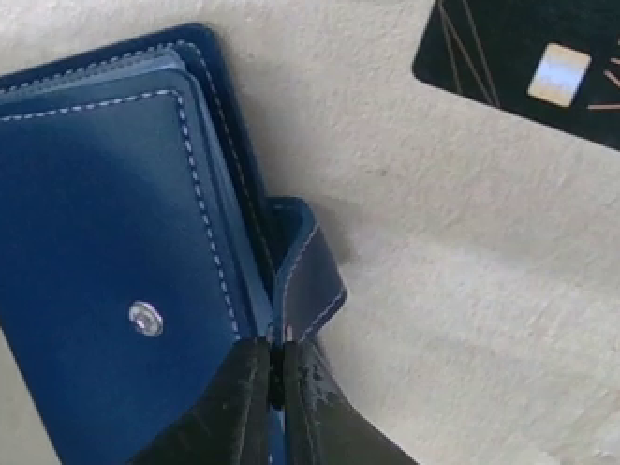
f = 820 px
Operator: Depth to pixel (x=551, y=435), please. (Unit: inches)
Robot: Approx. 7.8 in.
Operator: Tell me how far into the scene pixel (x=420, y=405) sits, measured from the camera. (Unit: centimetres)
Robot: Approx. 20.2 cm.
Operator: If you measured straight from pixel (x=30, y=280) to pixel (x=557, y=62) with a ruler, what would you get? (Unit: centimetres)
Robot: Approx. 12.2 cm.
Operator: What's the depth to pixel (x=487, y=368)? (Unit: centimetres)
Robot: Approx. 19.3 cm.
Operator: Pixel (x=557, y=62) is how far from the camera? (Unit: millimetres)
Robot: Approx. 160 mm.
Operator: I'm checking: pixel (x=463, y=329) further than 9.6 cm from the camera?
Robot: Yes.
